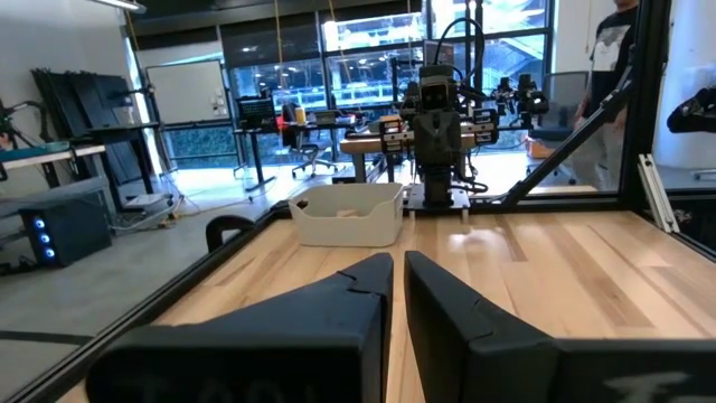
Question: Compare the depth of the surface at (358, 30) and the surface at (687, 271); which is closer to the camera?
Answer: In this photo, of the surface at (358, 30) and the surface at (687, 271), the one closer to the camera is the surface at (687, 271).

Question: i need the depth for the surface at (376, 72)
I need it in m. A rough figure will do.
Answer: In camera coordinates, the surface at (376, 72) has a depth of 4.2 m.

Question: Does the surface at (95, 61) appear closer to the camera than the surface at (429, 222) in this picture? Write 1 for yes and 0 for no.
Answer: 0

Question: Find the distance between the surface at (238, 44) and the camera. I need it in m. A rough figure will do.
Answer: The depth at the surface at (238, 44) is 4.4 m.

